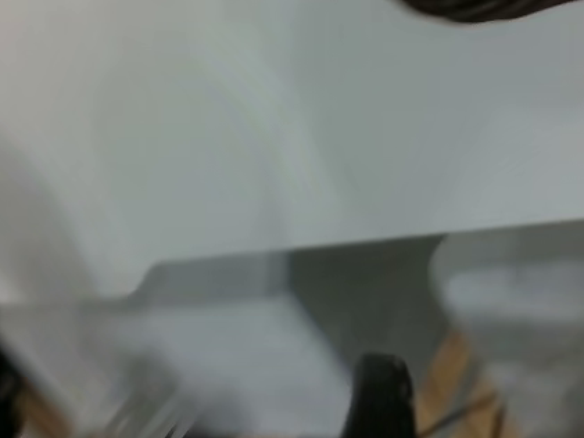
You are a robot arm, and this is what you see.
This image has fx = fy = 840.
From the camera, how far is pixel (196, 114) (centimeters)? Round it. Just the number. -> 44
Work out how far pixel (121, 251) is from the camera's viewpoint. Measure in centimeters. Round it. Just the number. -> 57
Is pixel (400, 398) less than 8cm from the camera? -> No
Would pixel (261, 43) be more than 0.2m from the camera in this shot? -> Yes
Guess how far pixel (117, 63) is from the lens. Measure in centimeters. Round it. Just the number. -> 45
